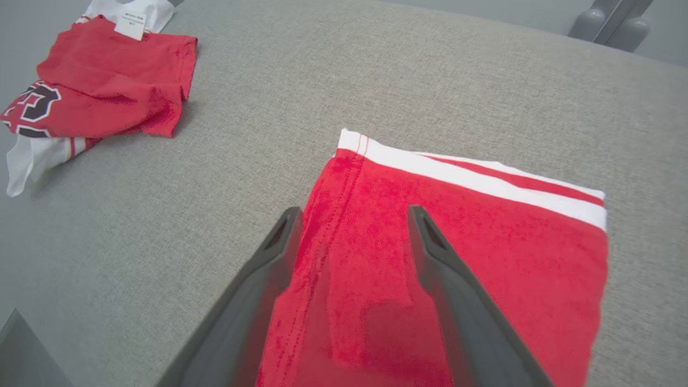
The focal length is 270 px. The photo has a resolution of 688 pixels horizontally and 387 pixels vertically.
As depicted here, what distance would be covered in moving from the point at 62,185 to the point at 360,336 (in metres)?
0.35

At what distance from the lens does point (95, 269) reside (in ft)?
0.75

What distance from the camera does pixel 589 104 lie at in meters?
0.20

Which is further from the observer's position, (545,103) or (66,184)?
(66,184)

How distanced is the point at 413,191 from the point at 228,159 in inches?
6.59

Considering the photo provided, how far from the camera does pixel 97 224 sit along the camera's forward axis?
0.797 ft

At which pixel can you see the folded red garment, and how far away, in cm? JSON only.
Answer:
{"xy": [484, 252], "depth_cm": 13.6}

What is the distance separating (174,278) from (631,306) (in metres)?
0.30

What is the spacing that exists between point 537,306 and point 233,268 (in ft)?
0.63

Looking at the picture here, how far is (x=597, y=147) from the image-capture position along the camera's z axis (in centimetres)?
18.2

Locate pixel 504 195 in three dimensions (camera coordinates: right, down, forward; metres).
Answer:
(0.090, 0.002, 0.148)

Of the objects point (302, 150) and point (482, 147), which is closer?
point (482, 147)

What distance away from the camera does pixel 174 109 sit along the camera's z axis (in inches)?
9.91

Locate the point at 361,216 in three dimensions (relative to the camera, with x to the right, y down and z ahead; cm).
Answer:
(1.0, 1.3, 15.0)

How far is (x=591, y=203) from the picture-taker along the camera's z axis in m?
0.15

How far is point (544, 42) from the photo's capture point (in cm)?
23.7

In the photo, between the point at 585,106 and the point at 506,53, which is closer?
the point at 585,106

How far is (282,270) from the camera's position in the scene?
0.08 m
